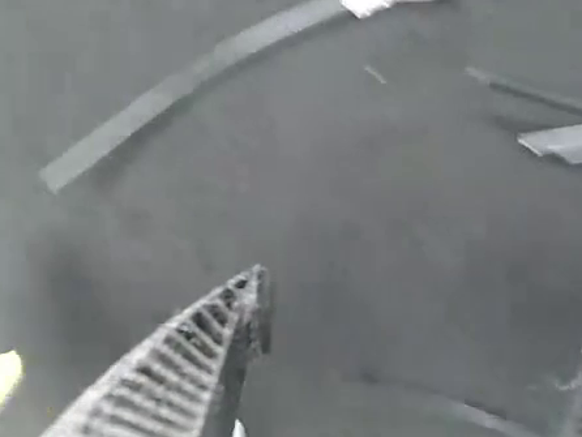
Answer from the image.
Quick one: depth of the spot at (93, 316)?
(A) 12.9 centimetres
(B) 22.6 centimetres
(B)
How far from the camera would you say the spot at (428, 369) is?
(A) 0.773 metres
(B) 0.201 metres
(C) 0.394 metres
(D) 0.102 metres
(B)
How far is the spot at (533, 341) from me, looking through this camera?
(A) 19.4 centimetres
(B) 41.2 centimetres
(A)
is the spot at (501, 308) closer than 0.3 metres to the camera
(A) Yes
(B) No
(A)
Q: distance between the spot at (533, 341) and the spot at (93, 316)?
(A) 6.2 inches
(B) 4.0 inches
(A)
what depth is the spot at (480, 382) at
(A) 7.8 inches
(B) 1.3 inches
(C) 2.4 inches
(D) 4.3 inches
(A)
